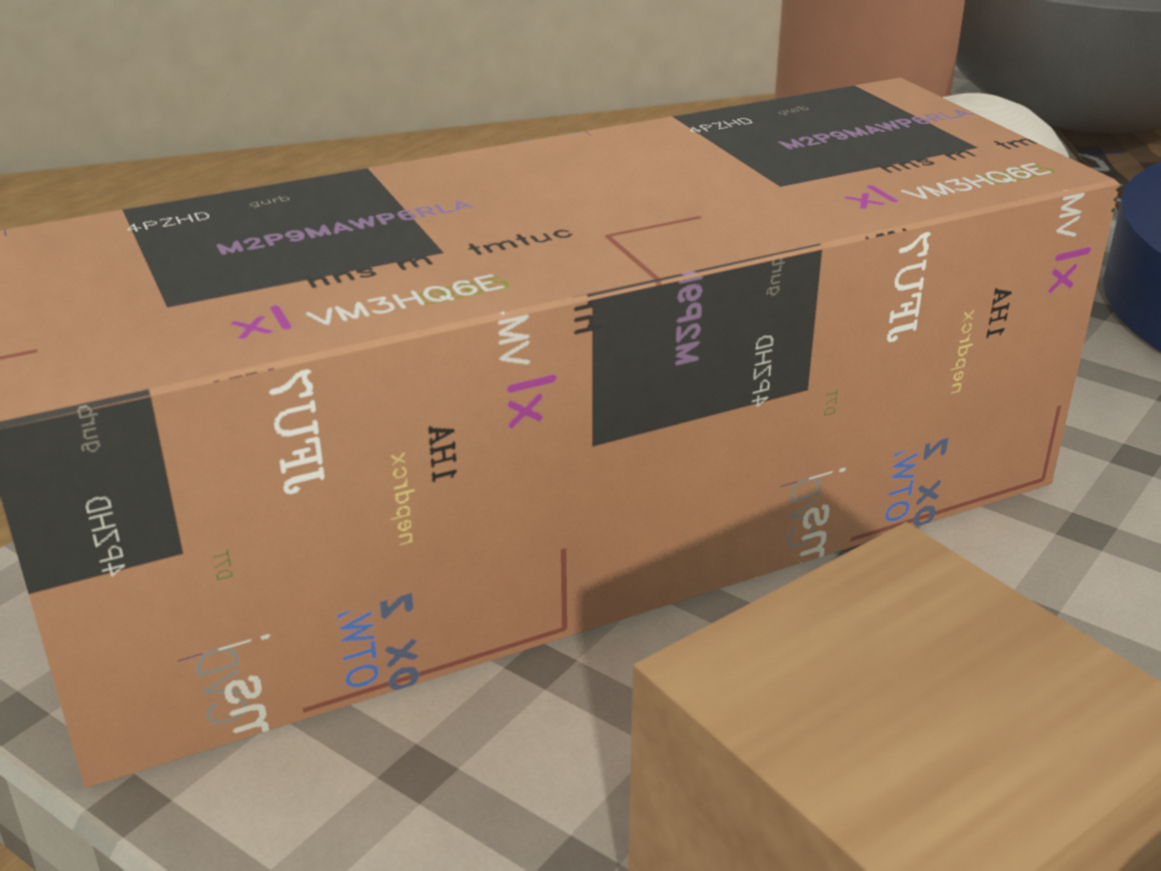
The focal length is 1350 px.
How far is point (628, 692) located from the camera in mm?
245

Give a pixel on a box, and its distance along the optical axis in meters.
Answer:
(517,395), 0.224 meters

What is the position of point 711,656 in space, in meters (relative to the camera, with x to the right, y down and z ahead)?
(0.017, 0.029, 0.177)

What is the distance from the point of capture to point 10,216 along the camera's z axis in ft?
8.37

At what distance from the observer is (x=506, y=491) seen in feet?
0.76

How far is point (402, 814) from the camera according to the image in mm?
222

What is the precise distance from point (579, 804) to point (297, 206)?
11.9 centimetres

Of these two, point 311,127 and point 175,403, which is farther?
point 311,127

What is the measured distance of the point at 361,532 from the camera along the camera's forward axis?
0.22 metres

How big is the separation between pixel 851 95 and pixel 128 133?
8.854ft

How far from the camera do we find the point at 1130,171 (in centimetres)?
44.8

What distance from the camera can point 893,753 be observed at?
0.16 metres

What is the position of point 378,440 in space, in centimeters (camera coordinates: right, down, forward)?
(-3.2, 0.1, 21.6)

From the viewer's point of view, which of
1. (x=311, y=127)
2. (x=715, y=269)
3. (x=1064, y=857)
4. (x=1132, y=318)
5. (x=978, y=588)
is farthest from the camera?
(x=311, y=127)

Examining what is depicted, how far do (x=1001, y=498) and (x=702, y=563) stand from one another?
0.246 ft

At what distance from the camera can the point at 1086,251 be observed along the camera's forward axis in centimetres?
26.6

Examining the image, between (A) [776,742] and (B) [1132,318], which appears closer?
(A) [776,742]

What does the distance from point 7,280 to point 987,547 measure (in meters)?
0.20
